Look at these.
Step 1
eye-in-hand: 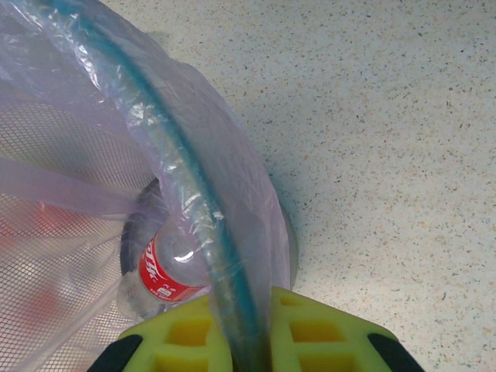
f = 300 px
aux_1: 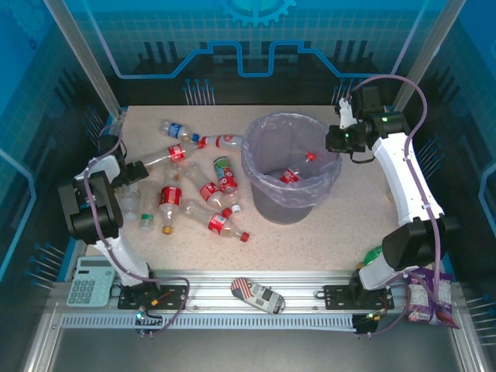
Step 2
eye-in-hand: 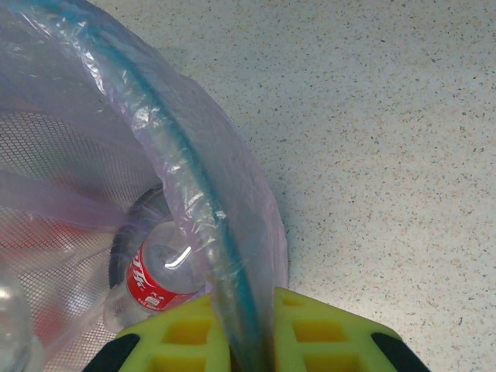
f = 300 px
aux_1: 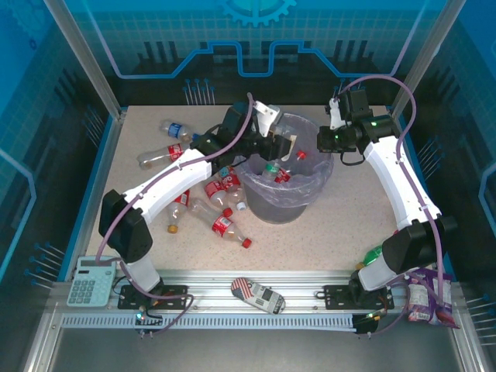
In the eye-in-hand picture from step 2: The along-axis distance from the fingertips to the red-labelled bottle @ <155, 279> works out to 10.1 centimeters.
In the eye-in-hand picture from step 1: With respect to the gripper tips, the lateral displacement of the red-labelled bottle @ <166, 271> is 6.2 centimeters to the left.
